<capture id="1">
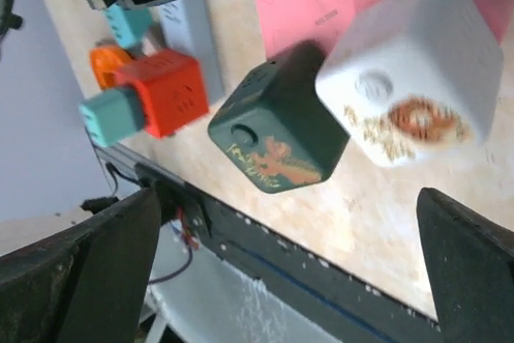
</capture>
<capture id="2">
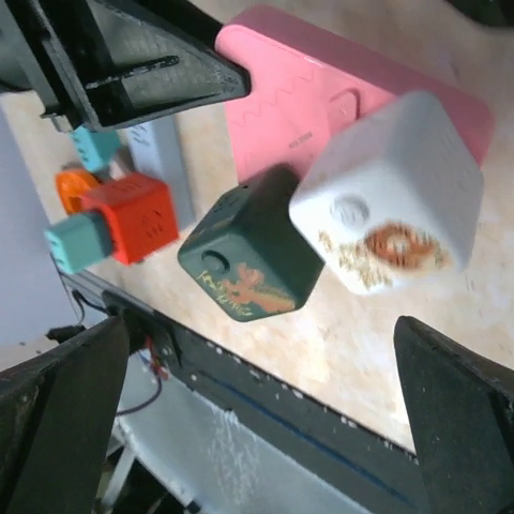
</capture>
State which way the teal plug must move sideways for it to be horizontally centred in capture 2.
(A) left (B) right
B
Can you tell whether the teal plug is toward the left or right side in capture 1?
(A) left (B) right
A
